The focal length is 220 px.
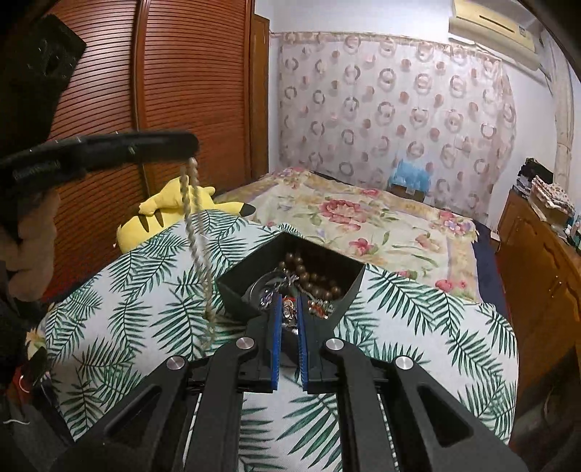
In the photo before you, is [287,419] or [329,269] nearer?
[287,419]

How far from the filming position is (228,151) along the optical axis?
4.000ft

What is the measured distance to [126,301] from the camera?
27.1 centimetres

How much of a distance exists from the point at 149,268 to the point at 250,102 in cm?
125.2

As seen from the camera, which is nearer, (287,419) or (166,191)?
(287,419)

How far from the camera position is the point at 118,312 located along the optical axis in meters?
0.253

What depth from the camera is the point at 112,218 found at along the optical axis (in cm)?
75.8

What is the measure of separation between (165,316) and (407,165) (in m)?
2.035

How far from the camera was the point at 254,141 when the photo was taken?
4.471 feet

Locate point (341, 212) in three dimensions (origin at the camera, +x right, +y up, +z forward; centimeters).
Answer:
(26.6, 16.7, 111.3)

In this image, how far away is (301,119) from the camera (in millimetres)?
1976

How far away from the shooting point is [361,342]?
23.1cm

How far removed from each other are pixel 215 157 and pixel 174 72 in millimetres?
556

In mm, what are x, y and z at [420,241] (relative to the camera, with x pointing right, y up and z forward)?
(601, 17, 899)

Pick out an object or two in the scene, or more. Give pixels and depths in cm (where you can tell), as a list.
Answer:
- palm-print desk (418, 327): 23.9 cm
- small trinket (288, 311)
- dangling pearl necklace (198, 251)

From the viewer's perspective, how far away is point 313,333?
0.285ft

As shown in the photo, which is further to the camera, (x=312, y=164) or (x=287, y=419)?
(x=312, y=164)

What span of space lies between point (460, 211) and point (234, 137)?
1914mm
